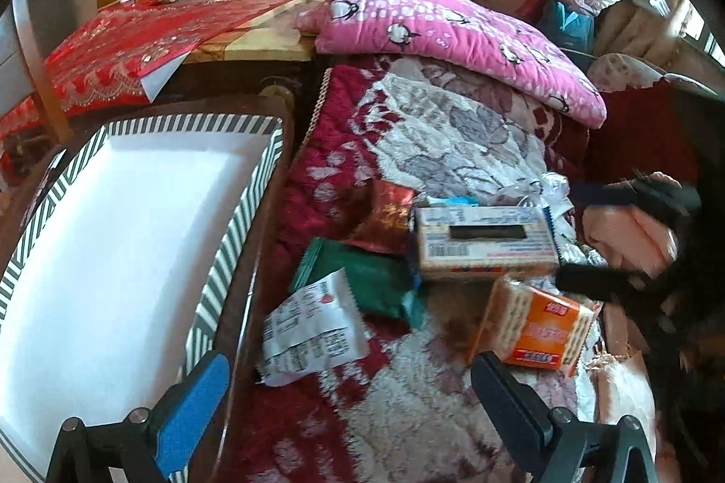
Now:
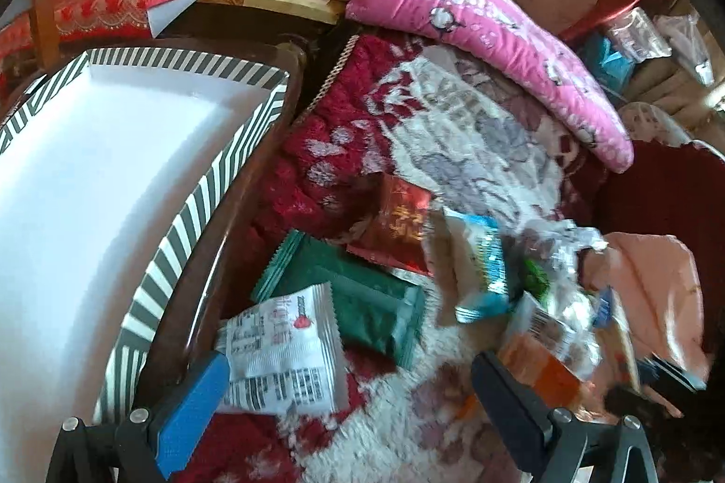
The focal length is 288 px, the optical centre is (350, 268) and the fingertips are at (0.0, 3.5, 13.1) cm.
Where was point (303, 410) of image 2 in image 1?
[336, 361]
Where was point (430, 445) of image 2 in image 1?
[452, 390]
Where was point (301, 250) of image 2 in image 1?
[323, 251]
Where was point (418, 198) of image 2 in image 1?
[403, 195]
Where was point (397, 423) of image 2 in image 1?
[418, 373]
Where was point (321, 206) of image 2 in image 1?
[328, 217]
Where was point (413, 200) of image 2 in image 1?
[399, 198]
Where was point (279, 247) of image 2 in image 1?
[305, 251]
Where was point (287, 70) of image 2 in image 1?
[279, 116]
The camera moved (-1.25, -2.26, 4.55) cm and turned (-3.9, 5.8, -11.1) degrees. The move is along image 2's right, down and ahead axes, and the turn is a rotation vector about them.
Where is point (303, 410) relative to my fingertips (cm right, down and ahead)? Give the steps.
In image 1: (336, 361)
Lens distortion: too large to triangulate
Estimated depth ≈ 11.4 cm
Right of the camera ≈ -2.1 cm
Down from the camera ≈ 6.2 cm
Offset = (right, down, depth) - fingertips = (-2.1, 6.2, 11.4) - (0.0, 3.5, 13.1) = (-2.1, 2.7, -1.7) cm
Between the fingers? no
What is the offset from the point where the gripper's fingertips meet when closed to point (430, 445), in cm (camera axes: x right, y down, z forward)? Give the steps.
In image 1: (452, 390)
Lens distortion: too large to triangulate
Estimated depth ≈ 14.2 cm
Right of the camera ≈ 4.7 cm
Down from the camera ≈ 10.4 cm
Offset = (right, down, depth) - fingertips = (4.7, 10.4, 14.2) - (0.0, 3.5, 13.1) = (4.7, 6.9, 1.1) cm
Between the fingers? no
